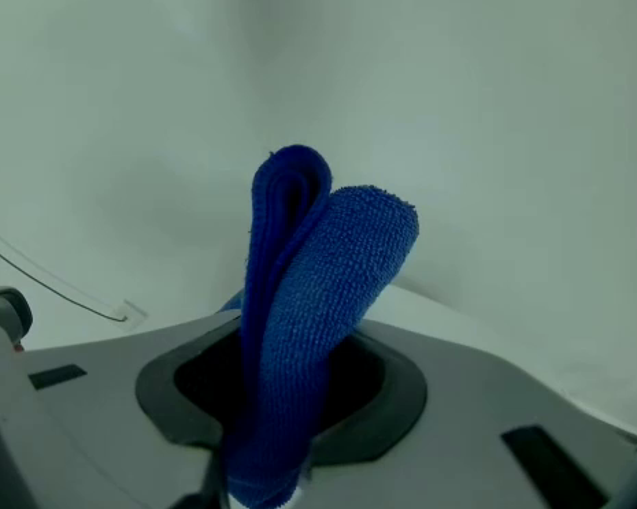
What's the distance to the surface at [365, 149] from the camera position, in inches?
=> 12 inches
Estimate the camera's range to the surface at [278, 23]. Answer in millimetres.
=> 182 millimetres
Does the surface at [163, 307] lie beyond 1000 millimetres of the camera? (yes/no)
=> No
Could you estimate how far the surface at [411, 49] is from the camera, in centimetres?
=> 15 centimetres
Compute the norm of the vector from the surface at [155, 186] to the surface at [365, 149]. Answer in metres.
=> 0.49 metres
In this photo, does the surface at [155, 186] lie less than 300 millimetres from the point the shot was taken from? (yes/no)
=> No
